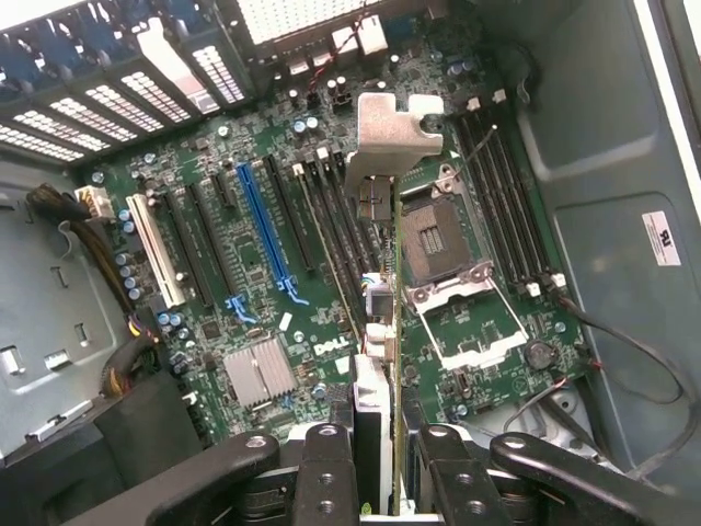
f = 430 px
<question>closer to camera: pixel [544, 288] or pixel [663, 460]?</question>
<answer>pixel [663, 460]</answer>
<question>Range to the CPU socket at [436, 236]?</question>
<answer>approximately 13.0 in</answer>
<question>I want to know how far pixel [169, 294] is from the camera.</question>
<answer>approximately 12.3 in</answer>
<question>Identify whichever of pixel [546, 376] and pixel [588, 208] lies farther from the camera.</question>
<answer>pixel [546, 376]</answer>
<question>Camera distance of pixel [223, 434]?</question>
<answer>approximately 13.1 in</answer>
